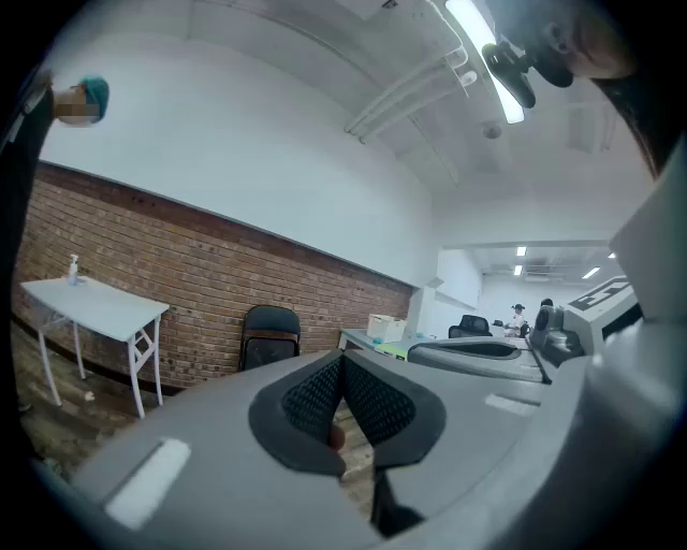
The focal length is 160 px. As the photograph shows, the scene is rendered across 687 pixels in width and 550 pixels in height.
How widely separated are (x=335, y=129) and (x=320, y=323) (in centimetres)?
193.8

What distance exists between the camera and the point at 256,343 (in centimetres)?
103.0

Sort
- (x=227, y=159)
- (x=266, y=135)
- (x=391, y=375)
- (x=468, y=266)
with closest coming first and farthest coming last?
(x=391, y=375) → (x=227, y=159) → (x=266, y=135) → (x=468, y=266)

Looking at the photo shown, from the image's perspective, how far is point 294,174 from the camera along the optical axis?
113.8cm

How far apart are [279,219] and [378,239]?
1043mm

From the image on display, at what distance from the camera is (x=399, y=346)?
132.3 cm

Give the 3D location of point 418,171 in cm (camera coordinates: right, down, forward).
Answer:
(116.5, -151.3, 214.2)

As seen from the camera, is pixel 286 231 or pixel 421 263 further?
pixel 421 263

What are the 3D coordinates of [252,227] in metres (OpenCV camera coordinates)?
(-0.624, -0.293, 1.024)

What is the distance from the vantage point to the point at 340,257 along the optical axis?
1427mm

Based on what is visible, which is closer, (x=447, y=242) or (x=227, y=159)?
(x=227, y=159)

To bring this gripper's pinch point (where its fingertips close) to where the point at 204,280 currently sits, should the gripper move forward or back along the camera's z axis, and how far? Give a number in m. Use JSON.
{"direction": "forward", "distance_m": 0.807}

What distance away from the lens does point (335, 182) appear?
1.362 metres

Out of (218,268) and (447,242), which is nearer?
(218,268)

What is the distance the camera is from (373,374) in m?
0.073

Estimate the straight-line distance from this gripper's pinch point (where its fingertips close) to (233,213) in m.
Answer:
1.152

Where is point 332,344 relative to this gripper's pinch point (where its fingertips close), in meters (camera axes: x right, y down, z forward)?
(-0.113, 0.711, 1.447)

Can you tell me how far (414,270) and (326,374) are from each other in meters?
2.341

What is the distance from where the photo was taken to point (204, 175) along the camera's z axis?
0.764 meters

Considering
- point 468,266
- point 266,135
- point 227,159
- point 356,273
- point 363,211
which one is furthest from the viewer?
point 468,266

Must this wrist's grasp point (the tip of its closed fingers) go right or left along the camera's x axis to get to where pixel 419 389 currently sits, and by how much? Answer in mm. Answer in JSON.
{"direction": "right", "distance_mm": 24}

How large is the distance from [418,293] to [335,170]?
2.020 metres

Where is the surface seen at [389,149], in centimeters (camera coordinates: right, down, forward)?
(62.2, -159.9, 183.2)

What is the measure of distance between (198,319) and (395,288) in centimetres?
215.2

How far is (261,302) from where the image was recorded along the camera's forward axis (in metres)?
1.162

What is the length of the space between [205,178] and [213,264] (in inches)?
22.83

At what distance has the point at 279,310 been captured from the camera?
1.202m
